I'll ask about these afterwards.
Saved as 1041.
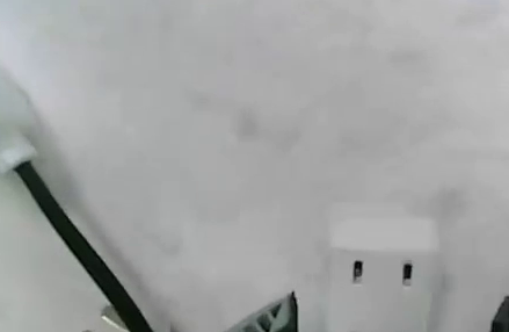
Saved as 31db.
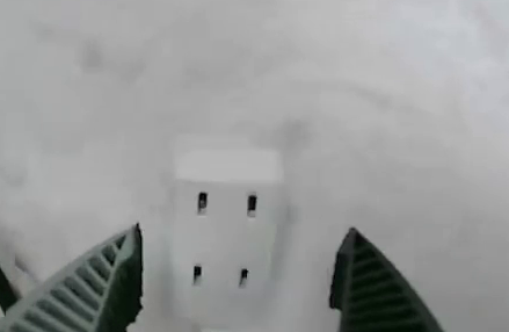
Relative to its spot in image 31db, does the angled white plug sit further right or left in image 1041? right
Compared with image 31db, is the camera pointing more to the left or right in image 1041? left
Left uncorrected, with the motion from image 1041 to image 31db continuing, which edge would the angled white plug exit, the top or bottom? top
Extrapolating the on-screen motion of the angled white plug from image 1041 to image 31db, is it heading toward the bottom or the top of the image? the top
